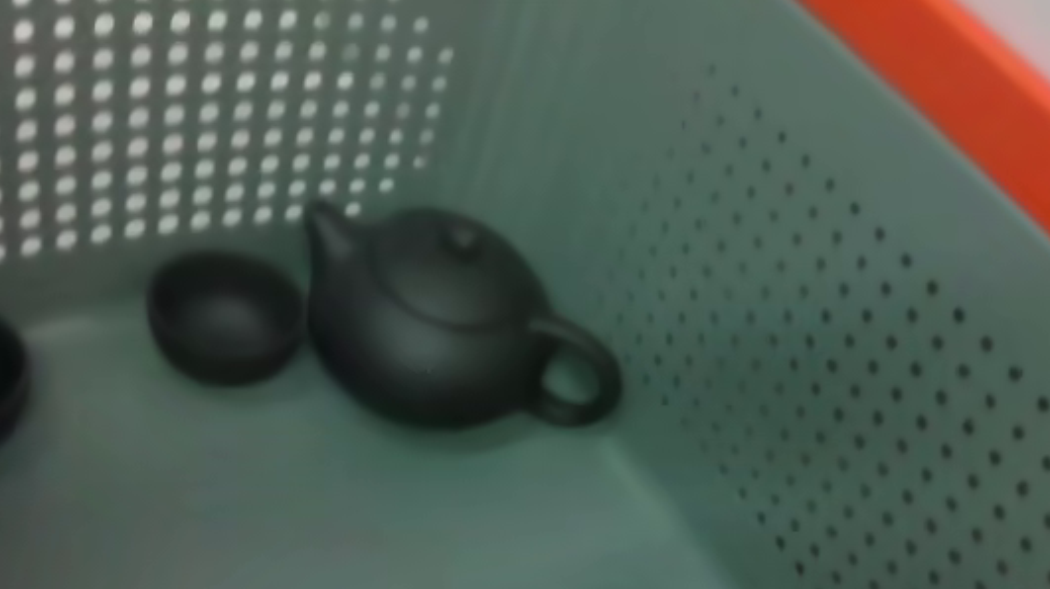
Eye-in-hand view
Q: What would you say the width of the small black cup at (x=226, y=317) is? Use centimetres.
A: 4.6 cm
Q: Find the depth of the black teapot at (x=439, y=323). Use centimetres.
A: 37.2 cm
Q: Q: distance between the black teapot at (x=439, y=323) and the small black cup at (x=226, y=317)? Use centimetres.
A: 7.0 cm
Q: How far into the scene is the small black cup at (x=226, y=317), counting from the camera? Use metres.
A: 0.382 m
